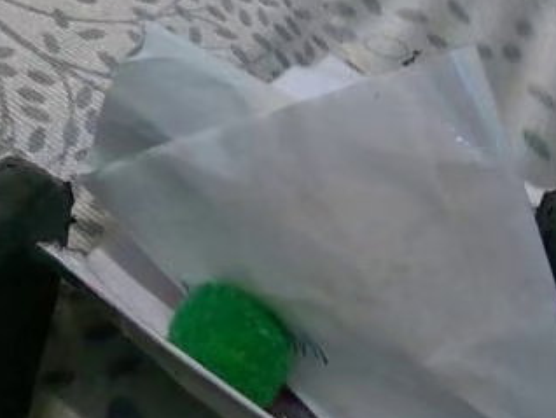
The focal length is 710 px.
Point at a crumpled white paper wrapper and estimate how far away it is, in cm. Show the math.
Location: (368, 278)
Endpoints: (299, 397), (507, 154)
Size in the image = √((507 − 299)² + (397 − 154)²) = 320 px
Physical size ≈ 3.9 cm
Distance from the camera = focal length × physical size / size in the image = 710 × 3.9 / 320 = 8.7 cm
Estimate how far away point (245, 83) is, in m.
0.090
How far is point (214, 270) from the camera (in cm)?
9.2
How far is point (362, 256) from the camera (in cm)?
8.1
